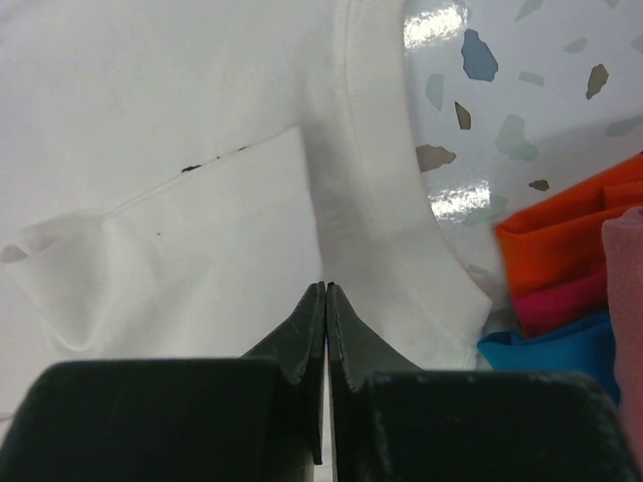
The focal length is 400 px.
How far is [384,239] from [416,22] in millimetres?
93

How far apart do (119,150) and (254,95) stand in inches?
2.77

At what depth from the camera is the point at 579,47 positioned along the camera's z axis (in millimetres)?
157

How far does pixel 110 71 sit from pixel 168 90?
2.7 cm

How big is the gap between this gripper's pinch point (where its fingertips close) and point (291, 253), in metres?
0.048

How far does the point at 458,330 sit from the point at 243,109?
150mm

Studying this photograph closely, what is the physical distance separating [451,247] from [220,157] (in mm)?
116

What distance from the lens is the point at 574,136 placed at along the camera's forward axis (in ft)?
0.551

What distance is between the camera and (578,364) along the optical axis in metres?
0.149

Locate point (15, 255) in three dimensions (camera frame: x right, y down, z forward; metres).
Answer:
(-0.158, 0.004, 0.196)

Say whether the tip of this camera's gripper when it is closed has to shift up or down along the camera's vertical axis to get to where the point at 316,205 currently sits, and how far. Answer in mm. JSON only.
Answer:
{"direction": "up", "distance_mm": 37}

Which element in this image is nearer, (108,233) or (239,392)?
(239,392)

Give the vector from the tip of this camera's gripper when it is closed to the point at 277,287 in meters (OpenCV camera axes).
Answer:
(-0.025, 0.002, 0.049)

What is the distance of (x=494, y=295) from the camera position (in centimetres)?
19.5

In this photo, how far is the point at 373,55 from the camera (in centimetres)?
16.3

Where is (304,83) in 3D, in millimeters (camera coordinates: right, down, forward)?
(-11, -70, 169)

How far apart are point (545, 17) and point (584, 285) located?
0.356 feet

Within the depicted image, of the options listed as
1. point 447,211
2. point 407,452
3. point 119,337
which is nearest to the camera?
point 407,452

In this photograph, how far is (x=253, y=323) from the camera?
8.14 inches

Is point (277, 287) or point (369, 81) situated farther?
point (277, 287)

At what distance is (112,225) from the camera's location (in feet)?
0.632

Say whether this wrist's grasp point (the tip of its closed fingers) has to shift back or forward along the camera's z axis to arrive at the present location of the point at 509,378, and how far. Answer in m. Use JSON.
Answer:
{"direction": "back", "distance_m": 0.117}

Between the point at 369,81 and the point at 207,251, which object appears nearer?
the point at 369,81

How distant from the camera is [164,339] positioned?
210mm

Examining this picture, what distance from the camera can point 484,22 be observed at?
156 mm

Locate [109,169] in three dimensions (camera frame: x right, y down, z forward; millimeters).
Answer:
(-105, -37, 187)

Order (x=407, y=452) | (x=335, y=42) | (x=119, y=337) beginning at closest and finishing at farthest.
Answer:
(x=407, y=452) → (x=335, y=42) → (x=119, y=337)
